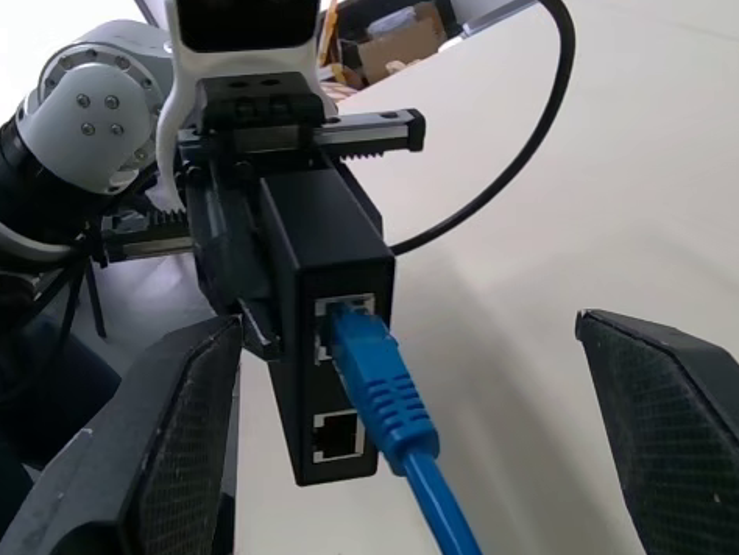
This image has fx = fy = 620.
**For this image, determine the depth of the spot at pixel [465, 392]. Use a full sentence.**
The estimated depth of the spot at pixel [465, 392] from the camera is 0.286 m.

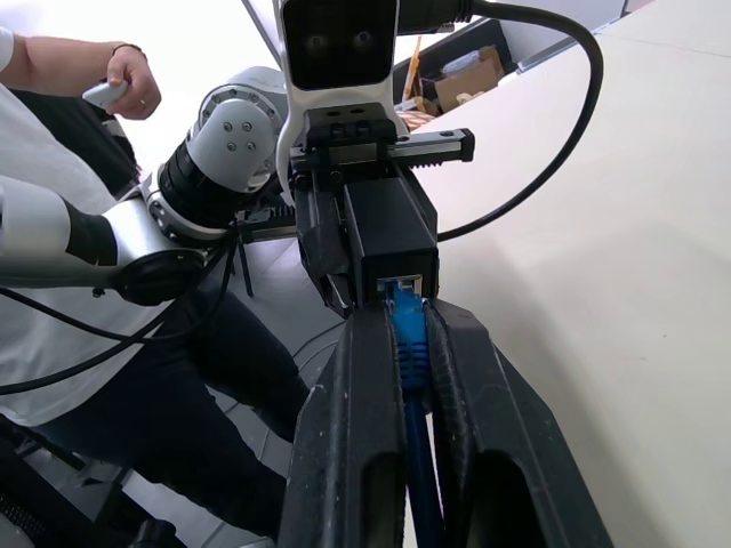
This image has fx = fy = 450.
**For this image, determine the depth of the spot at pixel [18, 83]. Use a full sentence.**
The estimated depth of the spot at pixel [18, 83] from the camera is 0.688 m.

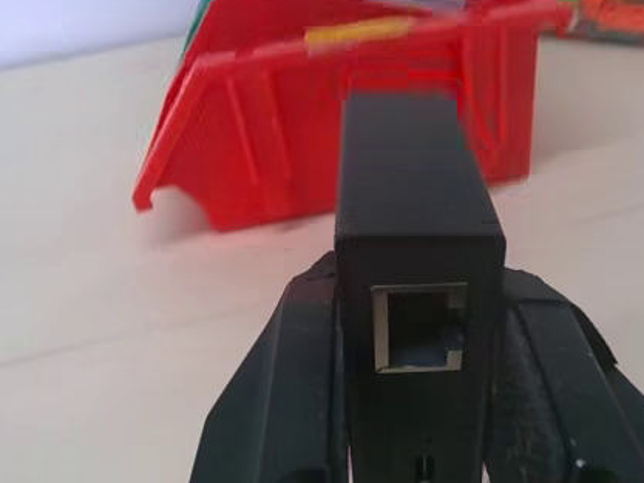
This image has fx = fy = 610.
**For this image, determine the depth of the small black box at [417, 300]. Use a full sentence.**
The estimated depth of the small black box at [417, 300] from the camera is 0.072 m.

